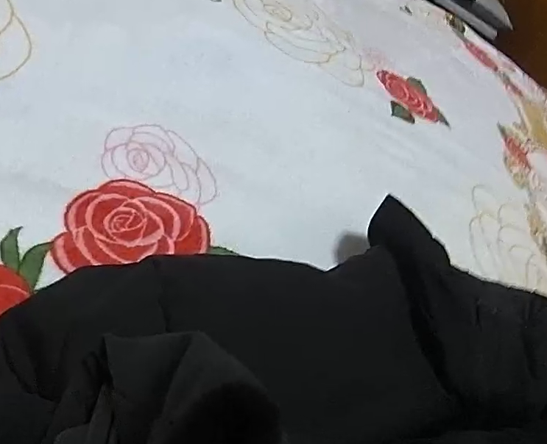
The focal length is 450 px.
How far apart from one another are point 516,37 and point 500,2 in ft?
0.455

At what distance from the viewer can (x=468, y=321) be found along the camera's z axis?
23.8 centimetres

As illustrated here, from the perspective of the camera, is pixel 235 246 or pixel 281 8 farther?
pixel 281 8

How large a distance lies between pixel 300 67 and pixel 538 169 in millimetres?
439

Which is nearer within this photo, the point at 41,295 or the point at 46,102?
the point at 41,295

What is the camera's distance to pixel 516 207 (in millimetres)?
494

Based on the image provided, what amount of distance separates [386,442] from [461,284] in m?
0.104

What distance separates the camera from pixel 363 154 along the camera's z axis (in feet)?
1.269

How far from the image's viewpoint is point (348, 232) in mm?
321

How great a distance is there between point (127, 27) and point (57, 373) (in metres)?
0.311

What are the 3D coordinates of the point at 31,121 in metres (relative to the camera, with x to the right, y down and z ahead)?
(-0.149, -0.068, 0.252)

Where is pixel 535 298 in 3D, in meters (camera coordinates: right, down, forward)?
(0.215, 0.053, 0.317)

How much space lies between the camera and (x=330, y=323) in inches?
8.21

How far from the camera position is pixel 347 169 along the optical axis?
0.363m

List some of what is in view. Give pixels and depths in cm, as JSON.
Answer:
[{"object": "floral bedspread", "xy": [27, 97], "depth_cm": 26.2}]

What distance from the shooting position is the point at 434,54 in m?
0.667

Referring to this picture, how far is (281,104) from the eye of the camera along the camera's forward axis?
1.231ft

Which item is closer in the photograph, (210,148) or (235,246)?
(235,246)
